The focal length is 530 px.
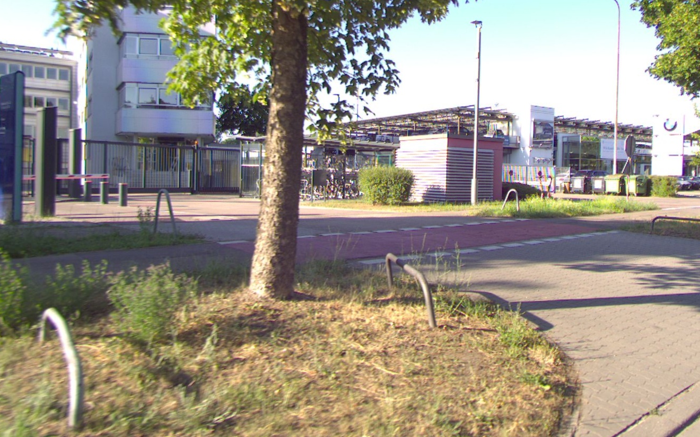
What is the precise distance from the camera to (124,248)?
841 cm

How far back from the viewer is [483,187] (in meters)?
23.6

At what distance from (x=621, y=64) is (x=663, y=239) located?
3092 centimetres

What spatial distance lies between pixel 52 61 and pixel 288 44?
2939 inches

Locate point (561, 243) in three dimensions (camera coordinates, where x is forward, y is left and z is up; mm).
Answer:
(9894, -4051, -469)

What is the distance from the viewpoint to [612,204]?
1883cm

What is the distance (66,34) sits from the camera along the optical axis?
3198mm

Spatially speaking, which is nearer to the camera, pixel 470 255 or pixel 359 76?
pixel 359 76

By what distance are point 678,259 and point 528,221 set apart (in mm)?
5191

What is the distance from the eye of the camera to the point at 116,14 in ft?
11.4

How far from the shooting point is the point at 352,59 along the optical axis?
5546 mm

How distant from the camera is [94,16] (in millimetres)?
3301

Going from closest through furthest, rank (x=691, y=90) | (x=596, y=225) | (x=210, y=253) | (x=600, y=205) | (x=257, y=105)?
(x=210, y=253) → (x=596, y=225) → (x=691, y=90) → (x=600, y=205) → (x=257, y=105)

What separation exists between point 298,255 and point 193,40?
309 centimetres

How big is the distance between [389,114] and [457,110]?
12.9 metres

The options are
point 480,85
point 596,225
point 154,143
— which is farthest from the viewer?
point 154,143

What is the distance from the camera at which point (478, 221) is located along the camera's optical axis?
43.5ft

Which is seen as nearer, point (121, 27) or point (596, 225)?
point (121, 27)

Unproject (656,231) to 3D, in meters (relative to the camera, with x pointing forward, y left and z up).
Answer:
(12.28, -7.35, -0.31)

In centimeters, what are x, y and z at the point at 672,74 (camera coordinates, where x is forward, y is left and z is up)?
(1504, -970, 417)

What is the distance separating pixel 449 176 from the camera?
73.7ft

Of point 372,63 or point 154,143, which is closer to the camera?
point 372,63

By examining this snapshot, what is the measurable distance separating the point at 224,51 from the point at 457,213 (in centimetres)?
1162
